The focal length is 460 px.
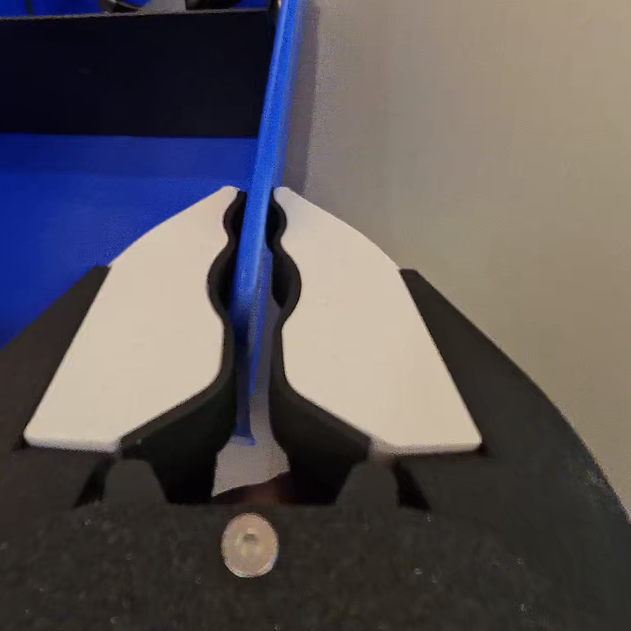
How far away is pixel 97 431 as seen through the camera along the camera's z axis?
65 mm

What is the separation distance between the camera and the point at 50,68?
185mm

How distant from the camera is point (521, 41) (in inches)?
9.42

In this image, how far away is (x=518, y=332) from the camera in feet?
0.63

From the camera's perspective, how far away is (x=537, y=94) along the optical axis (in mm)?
227

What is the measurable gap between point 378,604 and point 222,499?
137 mm

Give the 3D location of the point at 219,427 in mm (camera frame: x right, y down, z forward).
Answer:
(-16, 17, 78)

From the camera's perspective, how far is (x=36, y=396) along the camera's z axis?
67 millimetres

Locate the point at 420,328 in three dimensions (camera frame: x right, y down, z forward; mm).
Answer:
(17, 1, 86)

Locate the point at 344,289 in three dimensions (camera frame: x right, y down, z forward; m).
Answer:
(0.005, -0.006, 0.092)

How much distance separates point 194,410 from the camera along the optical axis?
0.07m

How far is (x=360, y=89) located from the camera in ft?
0.78

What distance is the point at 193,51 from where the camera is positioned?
17.2cm
